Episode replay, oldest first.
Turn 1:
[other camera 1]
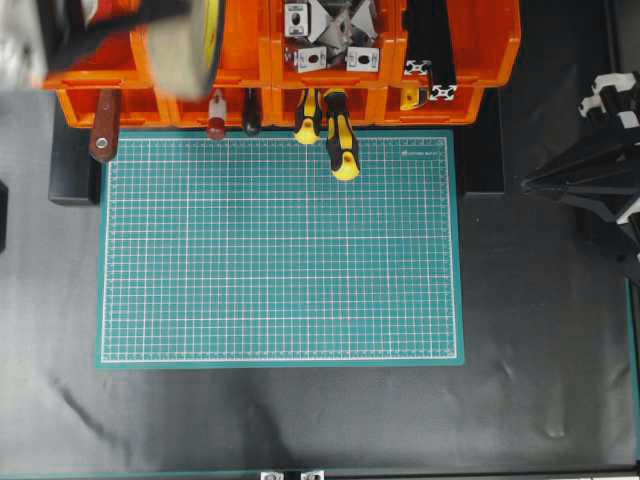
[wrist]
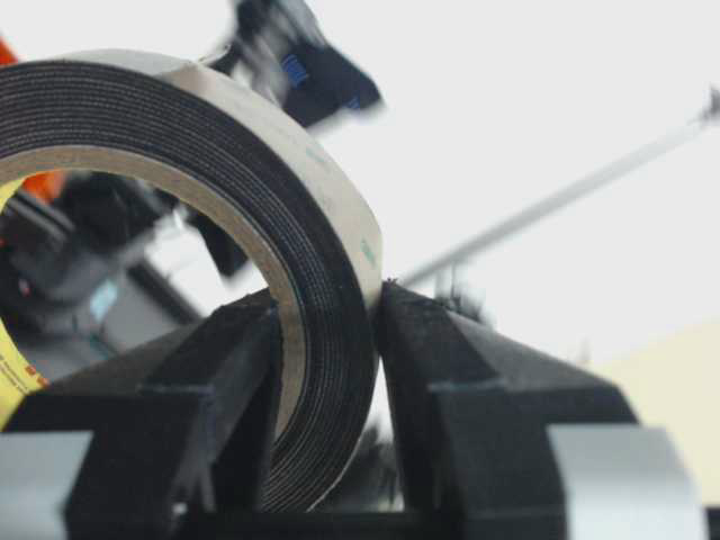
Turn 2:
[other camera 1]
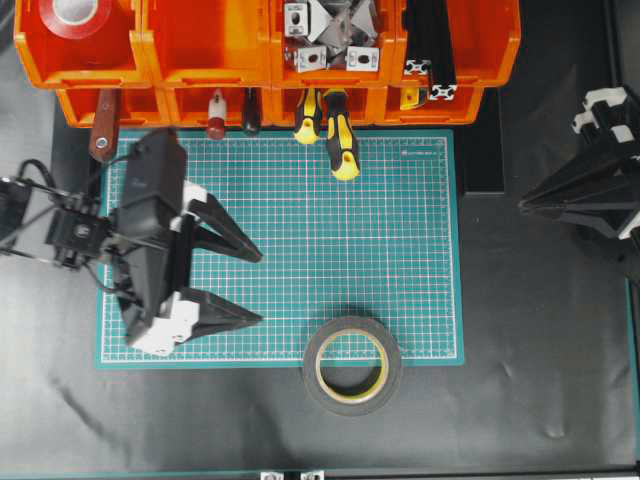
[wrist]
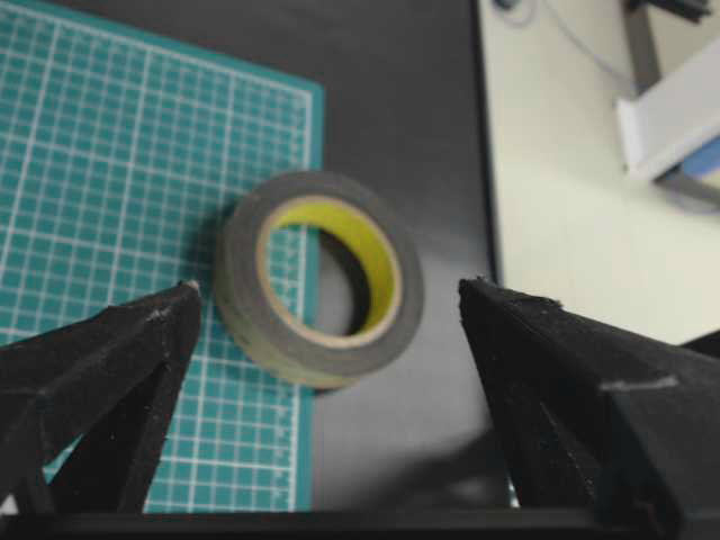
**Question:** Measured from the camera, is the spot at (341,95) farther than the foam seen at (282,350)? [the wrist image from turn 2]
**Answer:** Yes.

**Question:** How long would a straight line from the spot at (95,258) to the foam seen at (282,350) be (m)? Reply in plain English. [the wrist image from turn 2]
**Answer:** Straight-line distance, the spot at (95,258) to the foam seen at (282,350): 0.106 m.

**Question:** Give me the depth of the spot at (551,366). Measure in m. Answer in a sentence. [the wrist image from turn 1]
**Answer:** The photo places the spot at (551,366) at a depth of 0.104 m.

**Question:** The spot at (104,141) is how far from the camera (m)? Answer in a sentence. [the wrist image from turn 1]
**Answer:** The photo places the spot at (104,141) at a depth of 0.127 m.

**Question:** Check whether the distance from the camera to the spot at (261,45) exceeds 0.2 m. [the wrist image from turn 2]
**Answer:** Yes.

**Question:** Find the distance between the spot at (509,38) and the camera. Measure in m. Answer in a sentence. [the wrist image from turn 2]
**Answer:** The camera is separated from the spot at (509,38) by 1.790 m.

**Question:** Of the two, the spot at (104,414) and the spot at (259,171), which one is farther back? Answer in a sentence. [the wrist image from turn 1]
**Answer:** Between the spot at (104,414) and the spot at (259,171), the one lying at greater depth is the spot at (259,171).

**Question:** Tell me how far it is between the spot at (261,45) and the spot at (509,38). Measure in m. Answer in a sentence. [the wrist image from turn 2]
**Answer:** The Euclidean distance from the spot at (261,45) to the spot at (509,38) measures 1.471 m.

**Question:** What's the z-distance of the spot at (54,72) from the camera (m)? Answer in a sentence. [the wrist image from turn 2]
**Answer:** The range from the camera to the spot at (54,72) is 0.390 m.

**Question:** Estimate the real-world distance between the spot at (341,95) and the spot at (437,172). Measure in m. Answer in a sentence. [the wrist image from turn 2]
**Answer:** The vector from the spot at (341,95) to the spot at (437,172) has a length of 0.082 m.

